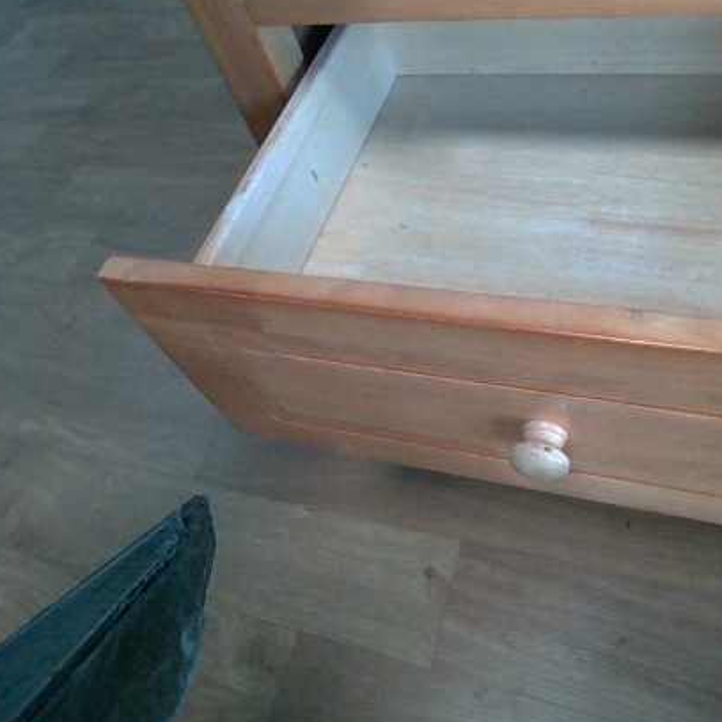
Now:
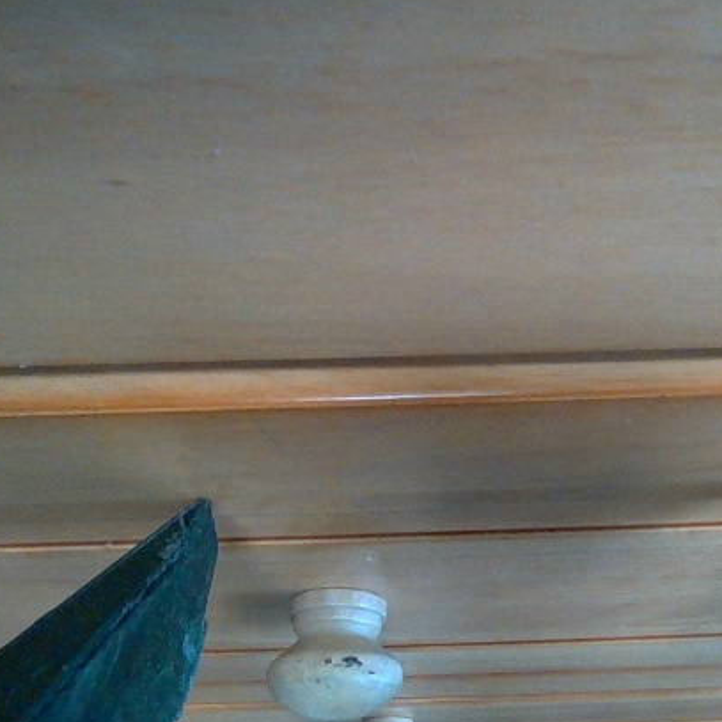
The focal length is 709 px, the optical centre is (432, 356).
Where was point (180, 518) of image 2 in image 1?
on the gripper
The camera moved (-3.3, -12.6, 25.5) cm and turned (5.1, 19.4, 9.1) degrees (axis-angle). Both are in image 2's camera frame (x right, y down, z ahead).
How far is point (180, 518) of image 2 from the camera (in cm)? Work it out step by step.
In image 1: it moves with the camera, so can't triangulate
Depth ≈ 8.8 cm
